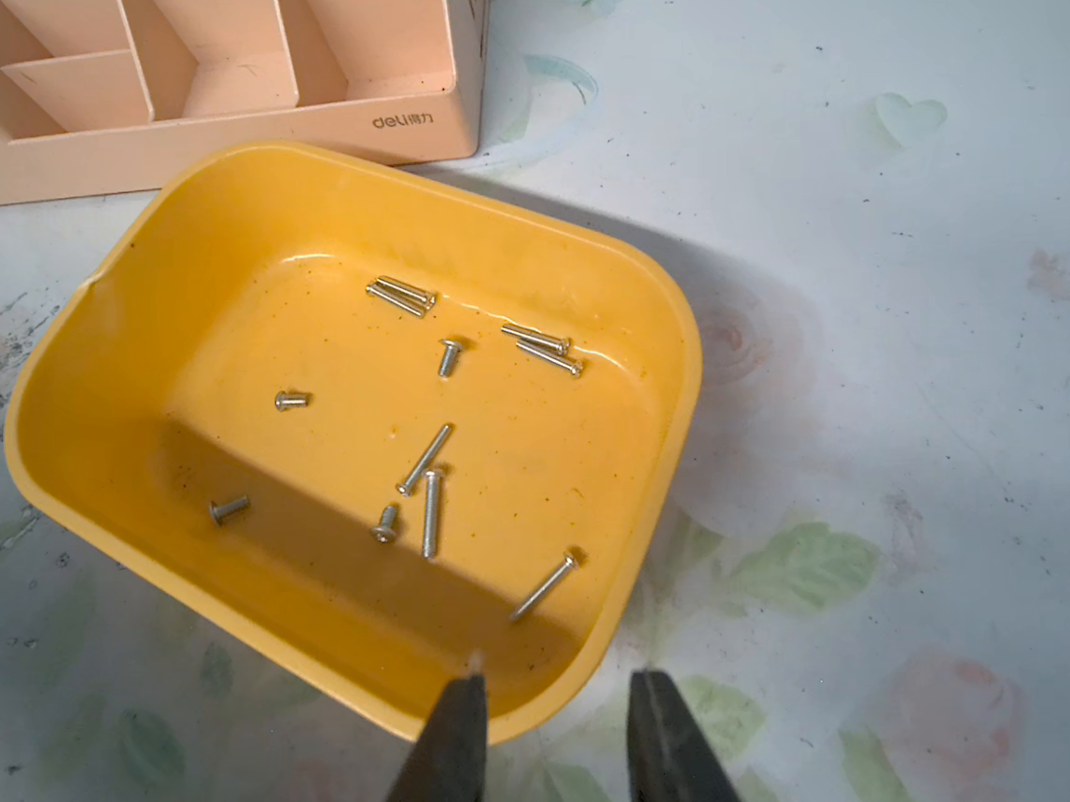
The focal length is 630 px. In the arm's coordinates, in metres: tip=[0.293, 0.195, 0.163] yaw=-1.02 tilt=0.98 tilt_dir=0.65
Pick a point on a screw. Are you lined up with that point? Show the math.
Screw: at (572, 559)
Where the gripper would land, going straight down: (605, 712)
Offset right in the image: about -0.010 m
Offset up in the image: about 0.050 m
Image right, in the arm's axes = (cos(yaw), sin(yaw)) = (cos(-1.02), sin(-1.02)) = (0.523, -0.852)
Image up, in the arm's axes = (-sin(yaw), cos(yaw)) = (0.852, 0.523)
Move = offset right * image right + offset up * image up = -0.010 * (0.523, -0.852) + 0.050 * (0.852, 0.523) = (0.037, 0.035) m
Goal = tip + move = (0.293, 0.195) + (0.037, 0.035) = (0.330, 0.230) m
Length of the move = sqrt(0.037^2 + 0.035^2) = 0.051 m
Lined up (within 0.02 m)? 0.051 >= 0.02, so no
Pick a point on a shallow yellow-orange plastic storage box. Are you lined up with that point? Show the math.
Shallow yellow-orange plastic storage box: at (224, 310)
Where the gripper would land, going straight down: (605, 712)
Offset right in the image: about -0.187 m
Offset up in the image: about 0.166 m
Image right, in the arm's axes = (cos(yaw), sin(yaw)) = (cos(-1.02), sin(-1.02)) = (0.523, -0.852)
Image up, in the arm's axes = (-sin(yaw), cos(yaw)) = (0.852, 0.523)
Move = offset right * image right + offset up * image up = -0.187 * (0.523, -0.852) + 0.166 * (0.852, 0.523) = (0.044, 0.246) m
Goal = tip + move = (0.293, 0.195) + (0.044, 0.246) = (0.337, 0.441) m
Length of the move = sqrt(0.044^2 + 0.246^2) = 0.250 m
Lined up (within 0.02 m)? 0.250 >= 0.02, so no
